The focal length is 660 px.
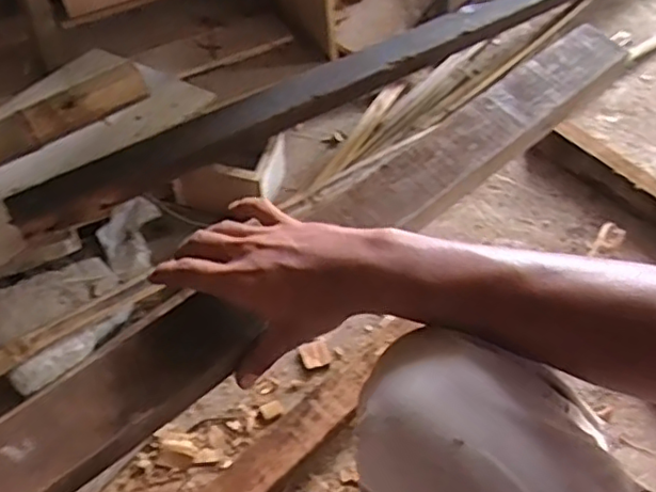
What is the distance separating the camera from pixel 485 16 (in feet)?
4.070

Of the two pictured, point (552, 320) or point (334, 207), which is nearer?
point (552, 320)

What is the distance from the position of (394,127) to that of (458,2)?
0.432 meters

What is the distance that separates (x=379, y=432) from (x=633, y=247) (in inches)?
31.04

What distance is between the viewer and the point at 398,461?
1.223 ft

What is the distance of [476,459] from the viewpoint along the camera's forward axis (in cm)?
35.5

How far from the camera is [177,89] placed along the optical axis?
1.204m

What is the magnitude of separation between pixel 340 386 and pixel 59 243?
1.564 feet

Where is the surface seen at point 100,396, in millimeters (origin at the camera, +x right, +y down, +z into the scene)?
(-151, 100, 436)

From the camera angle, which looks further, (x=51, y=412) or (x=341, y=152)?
(x=341, y=152)

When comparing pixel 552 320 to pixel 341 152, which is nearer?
pixel 552 320

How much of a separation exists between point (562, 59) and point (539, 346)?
1.222 ft

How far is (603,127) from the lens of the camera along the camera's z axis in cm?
122.3

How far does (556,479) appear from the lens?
35.2 centimetres

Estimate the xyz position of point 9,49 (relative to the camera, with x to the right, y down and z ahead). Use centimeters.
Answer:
(-69.3, -42.6, 143.9)

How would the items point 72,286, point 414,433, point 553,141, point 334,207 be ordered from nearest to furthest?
point 414,433 < point 334,207 < point 72,286 < point 553,141

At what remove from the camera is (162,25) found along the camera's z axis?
1335 millimetres

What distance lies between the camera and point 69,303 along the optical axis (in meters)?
0.965

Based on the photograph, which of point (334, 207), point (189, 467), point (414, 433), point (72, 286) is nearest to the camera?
point (414, 433)

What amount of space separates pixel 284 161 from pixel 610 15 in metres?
0.905

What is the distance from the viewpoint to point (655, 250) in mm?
1019

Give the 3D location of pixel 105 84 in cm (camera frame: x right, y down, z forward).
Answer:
(-35.6, -25.7, 105.5)

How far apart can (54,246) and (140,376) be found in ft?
2.039
